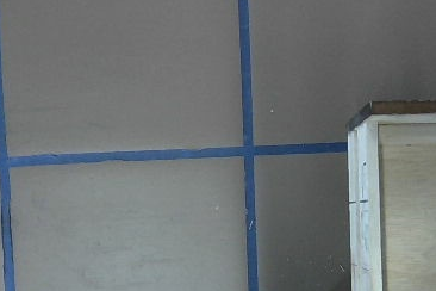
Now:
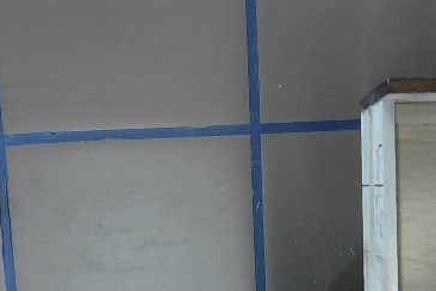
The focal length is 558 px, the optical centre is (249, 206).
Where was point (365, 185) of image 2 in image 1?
[351, 202]
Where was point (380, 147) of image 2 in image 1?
[365, 165]
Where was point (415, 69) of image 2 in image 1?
[400, 95]
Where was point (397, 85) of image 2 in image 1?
[379, 107]
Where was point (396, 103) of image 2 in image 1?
[378, 124]
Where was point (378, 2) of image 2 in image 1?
[364, 32]
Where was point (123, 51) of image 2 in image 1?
[123, 78]
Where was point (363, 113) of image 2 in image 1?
[350, 135]
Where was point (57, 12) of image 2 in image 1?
[61, 41]
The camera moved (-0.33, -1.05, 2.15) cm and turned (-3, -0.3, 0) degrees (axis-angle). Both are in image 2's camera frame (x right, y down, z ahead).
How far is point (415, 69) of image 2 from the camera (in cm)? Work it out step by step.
In image 1: (400, 95)
Lens distortion: small
Without the rotation = (400, 95) rotated by (3, 0.3, 0) degrees = (405, 64)
Disparity in x = 405 - 415 = -10 px
Pixels from centre = 405 - 249 = 156 px
Depth = (focal length * move right - pixels from centre * move ahead) / disparity = (558 * (-0.33) - 156 * 2.15) / (-10) = (-184.14 - 335.4) / (-10) = -519.54 / (-10) = 52.0 cm
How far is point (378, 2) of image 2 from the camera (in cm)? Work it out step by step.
In image 1: (364, 32)
Lens distortion: small
Without the rotation = (364, 32) rotated by (3, 0.3, 0) degrees = (369, -1)
Disparity in x = 369 - 378 = -9 px, too small to triangulate
Depth by eye ≈ 51.4 cm
